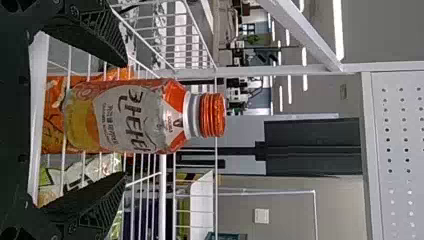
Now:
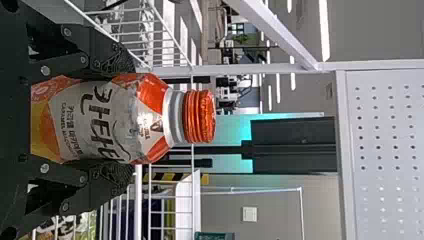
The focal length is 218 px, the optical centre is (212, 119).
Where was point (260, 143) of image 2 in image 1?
[274, 144]
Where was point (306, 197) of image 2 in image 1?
[320, 199]
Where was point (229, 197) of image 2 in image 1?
[241, 198]
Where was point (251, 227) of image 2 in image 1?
[263, 229]
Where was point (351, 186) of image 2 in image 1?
[377, 189]
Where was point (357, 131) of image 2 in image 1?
[384, 133]
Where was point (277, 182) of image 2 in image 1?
[290, 184]
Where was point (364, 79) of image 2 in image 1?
[391, 80]
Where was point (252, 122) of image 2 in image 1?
[265, 123]
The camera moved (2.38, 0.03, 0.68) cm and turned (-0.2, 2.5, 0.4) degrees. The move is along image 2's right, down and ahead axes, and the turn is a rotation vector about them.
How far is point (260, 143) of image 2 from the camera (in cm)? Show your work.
Match in image 1: (274, 144)
Lens distortion: small
With the camera's turn undone = (274, 144) rotated by (0.2, -2.5, -0.4) degrees = (264, 143)
Parallax in x = 264 - 260 = 4 px, too small to triangulate
Depth by eye ≈ 129.0 cm
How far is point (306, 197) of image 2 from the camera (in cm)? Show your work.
Match in image 1: (320, 199)
Lens distortion: small
With the camera's turn undone = (320, 199) rotated by (0.2, -2.5, -0.4) degrees = (309, 196)
Parallax in x = 309 - 306 = 3 px, too small to triangulate
Depth by eye ≈ 186.7 cm
